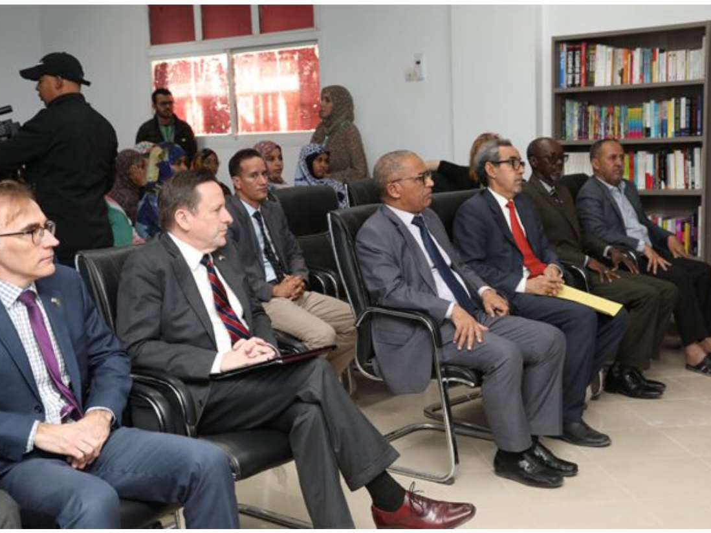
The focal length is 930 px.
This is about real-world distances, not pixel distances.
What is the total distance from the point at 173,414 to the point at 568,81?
17.7 feet

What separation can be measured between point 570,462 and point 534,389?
306mm

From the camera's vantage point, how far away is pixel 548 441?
3649mm

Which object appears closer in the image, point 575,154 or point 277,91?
point 575,154

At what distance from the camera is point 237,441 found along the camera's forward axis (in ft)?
8.07

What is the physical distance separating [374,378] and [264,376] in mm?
868

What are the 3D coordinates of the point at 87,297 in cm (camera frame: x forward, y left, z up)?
(246, 71, -8)

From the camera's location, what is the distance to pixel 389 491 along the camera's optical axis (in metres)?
2.69

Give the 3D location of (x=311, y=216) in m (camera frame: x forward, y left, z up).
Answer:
(4.76, 0.23, 0.26)

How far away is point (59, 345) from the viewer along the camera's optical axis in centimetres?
231

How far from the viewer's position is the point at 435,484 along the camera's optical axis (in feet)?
10.6

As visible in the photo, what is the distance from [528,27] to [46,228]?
18.5 feet

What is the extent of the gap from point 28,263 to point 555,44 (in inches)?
220

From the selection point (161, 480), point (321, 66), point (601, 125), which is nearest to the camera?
point (161, 480)

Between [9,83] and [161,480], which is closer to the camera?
[161,480]

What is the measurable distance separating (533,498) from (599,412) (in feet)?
3.44

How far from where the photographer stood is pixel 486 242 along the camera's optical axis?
12.9ft

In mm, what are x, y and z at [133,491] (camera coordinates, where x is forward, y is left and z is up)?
(2137, 511, -518)

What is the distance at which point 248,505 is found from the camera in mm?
3024

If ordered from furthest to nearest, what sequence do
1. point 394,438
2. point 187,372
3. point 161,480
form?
point 394,438 → point 187,372 → point 161,480

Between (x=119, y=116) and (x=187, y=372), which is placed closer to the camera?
(x=187, y=372)

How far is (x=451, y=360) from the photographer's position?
10.8 ft

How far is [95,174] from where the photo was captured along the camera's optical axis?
4201 mm
